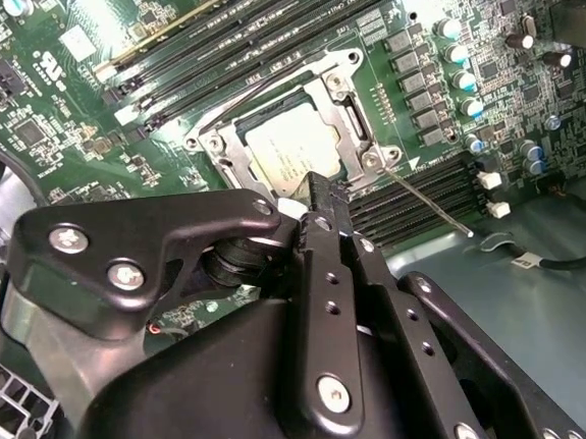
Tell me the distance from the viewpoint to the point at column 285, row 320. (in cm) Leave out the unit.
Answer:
8
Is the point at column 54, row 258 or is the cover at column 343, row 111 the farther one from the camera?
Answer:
cover at column 343, row 111
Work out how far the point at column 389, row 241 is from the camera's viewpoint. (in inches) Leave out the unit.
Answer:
10
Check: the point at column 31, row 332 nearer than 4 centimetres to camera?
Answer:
No.
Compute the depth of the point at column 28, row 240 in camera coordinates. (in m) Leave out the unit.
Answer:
0.07
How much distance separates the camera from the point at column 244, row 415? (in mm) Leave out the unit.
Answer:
61
